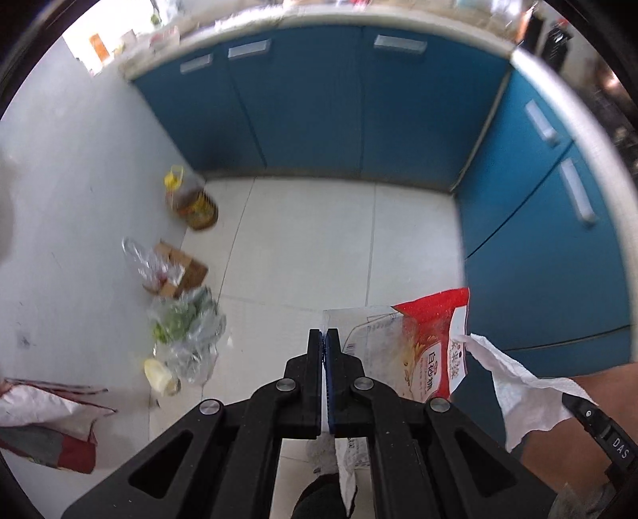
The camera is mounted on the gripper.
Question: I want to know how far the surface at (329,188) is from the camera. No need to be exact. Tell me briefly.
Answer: Looks like 102 centimeters.

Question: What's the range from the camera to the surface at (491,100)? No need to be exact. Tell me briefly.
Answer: Roughly 45 centimeters from the viewpoint.

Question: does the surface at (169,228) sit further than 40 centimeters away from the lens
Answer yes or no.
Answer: yes

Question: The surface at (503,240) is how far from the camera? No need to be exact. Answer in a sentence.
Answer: It's roughly 51 centimeters from the lens.

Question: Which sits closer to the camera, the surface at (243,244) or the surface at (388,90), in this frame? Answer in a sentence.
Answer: The surface at (388,90) is nearer the lens.

